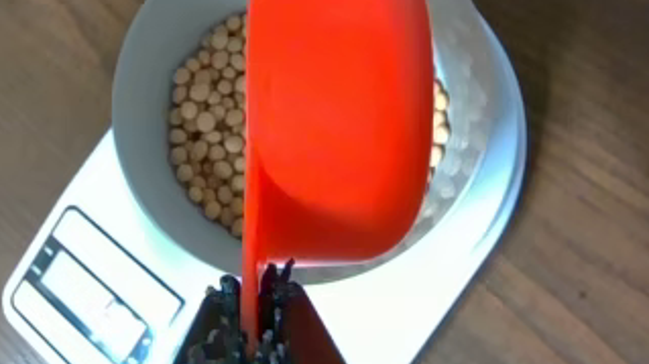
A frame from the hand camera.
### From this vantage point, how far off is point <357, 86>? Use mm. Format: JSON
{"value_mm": 92}

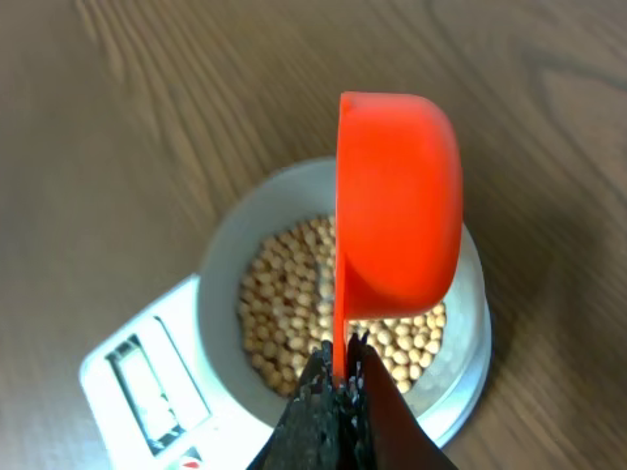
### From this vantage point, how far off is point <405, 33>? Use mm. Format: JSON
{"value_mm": 318}

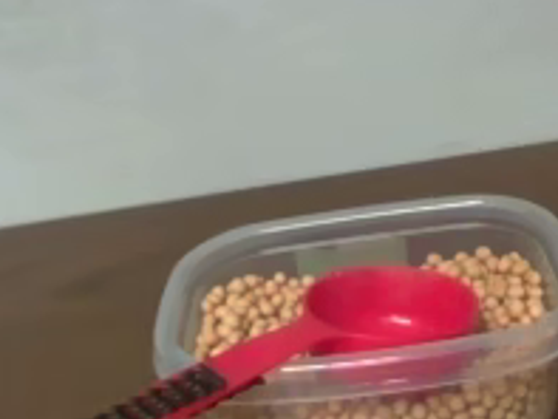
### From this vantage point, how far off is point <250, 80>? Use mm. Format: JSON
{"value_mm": 596}

